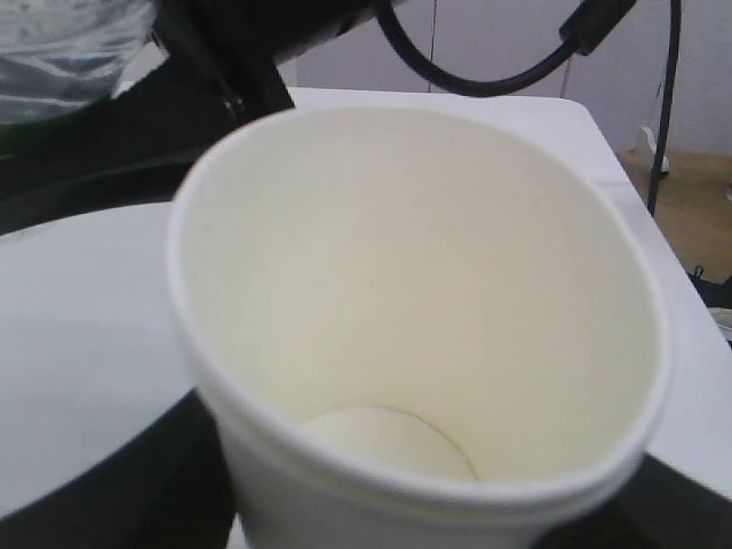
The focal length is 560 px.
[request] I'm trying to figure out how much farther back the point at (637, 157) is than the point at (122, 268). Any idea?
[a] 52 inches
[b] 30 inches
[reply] a
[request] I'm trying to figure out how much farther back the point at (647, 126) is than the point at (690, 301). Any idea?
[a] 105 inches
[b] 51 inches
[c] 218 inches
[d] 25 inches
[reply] b
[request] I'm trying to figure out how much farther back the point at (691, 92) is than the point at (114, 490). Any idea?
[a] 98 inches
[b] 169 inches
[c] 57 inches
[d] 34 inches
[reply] c
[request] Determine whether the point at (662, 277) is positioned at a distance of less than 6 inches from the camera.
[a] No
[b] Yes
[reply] a
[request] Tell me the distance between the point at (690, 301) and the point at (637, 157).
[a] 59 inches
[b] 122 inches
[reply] a
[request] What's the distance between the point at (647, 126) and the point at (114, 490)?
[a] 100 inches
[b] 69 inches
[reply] b
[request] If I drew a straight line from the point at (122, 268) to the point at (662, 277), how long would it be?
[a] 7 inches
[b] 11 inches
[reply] b
